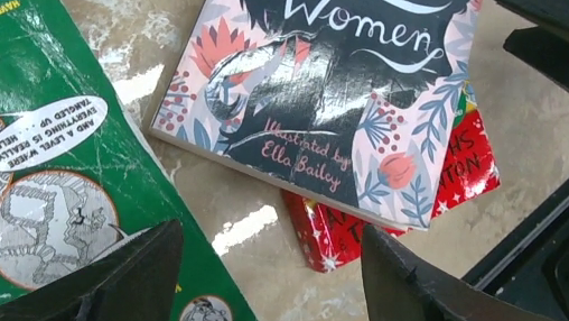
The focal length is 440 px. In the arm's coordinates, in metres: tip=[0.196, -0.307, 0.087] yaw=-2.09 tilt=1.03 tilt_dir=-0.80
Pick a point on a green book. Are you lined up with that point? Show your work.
Green book: at (44, 175)
Where the gripper would land if lowered straight down: (211, 228)
Gap right in the picture ≈ -0.071 m
Gap up in the picture ≈ 0.020 m
Picture right, in the arm's axes = (cos(yaw), sin(yaw)) = (cos(-2.09), sin(-2.09)) = (-0.496, -0.868)
Picture up, in the arm's axes = (-sin(yaw), cos(yaw)) = (0.868, -0.496)
Move = gap right × picture right + gap up × picture up = -0.071 × (-0.496, -0.868) + 0.020 × (0.868, -0.496) = (0.053, 0.052) m
Goal = tip + move = (0.196, -0.307) + (0.053, 0.052) = (0.249, -0.255) m
Distance to move = √(0.053² + 0.052²) = 0.074 m
Lined up (within 0.02 m)? 0.074 ≥ 0.02, so no
